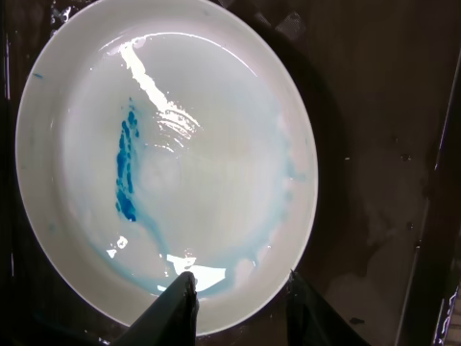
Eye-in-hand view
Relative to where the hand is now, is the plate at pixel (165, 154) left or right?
Left
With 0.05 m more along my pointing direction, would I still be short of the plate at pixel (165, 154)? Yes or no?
Yes
